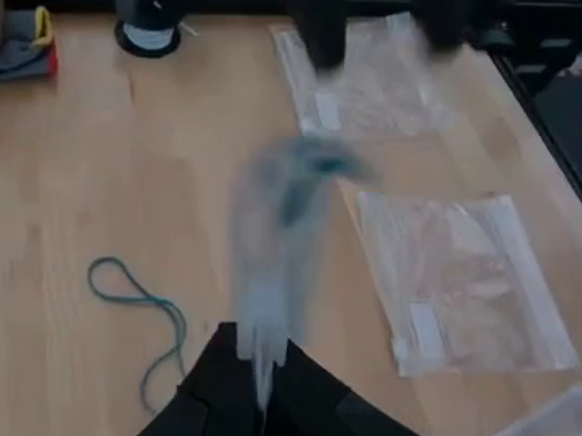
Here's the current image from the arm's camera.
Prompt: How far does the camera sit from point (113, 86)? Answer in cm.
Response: Roughly 49 centimetres from the viewpoint.

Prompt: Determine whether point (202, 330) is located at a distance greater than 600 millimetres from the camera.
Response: No.

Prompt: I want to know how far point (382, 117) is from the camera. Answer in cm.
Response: 56 centimetres from the camera.

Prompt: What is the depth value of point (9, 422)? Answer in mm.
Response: It's 304 millimetres away.

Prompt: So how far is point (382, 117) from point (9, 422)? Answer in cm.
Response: Around 43 centimetres, point to point.

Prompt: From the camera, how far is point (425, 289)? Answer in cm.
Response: Its depth is about 45 centimetres.

